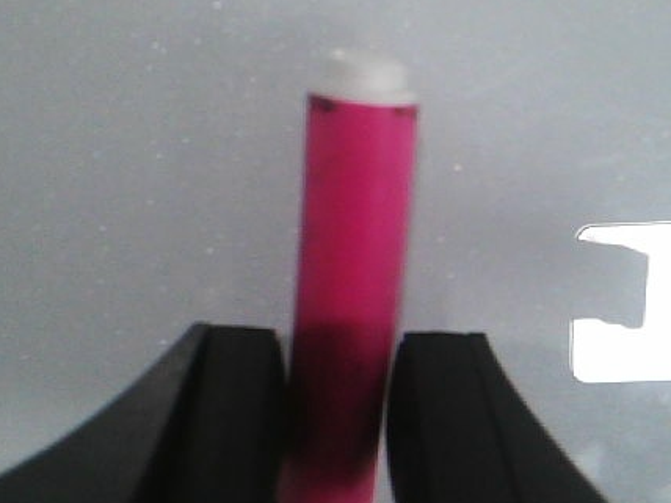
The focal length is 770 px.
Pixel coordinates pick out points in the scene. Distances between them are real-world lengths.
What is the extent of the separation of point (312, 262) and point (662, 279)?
8.9 centimetres

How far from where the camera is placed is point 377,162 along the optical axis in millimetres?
97

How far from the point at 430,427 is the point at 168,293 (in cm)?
8.4

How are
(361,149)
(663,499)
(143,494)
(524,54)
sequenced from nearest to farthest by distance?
(143,494) < (361,149) < (524,54) < (663,499)

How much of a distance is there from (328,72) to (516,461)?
8.7cm

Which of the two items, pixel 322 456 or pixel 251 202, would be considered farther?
pixel 251 202

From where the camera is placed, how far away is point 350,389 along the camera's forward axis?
10.9 centimetres

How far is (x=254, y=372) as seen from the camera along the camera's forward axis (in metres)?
0.102

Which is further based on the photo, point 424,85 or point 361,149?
point 424,85

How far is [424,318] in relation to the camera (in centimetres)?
16.2

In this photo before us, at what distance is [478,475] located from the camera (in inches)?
3.29

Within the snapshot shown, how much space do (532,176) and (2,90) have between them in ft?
0.346

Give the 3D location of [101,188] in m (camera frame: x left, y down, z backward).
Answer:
(0.047, -0.013, -0.155)

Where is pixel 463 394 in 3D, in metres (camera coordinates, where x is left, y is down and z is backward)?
(-0.016, 0.018, -0.098)

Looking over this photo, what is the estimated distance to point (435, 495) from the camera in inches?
3.17

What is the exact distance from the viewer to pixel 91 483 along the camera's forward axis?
0.246 feet

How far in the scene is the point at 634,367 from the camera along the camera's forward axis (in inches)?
6.49

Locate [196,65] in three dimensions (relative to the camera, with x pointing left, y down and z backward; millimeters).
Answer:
(27, -36, -148)

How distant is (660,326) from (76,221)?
0.402 feet

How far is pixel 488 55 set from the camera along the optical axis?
0.481 ft

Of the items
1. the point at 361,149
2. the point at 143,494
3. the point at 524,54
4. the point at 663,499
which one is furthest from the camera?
the point at 663,499

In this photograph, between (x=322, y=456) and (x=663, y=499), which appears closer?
(x=322, y=456)
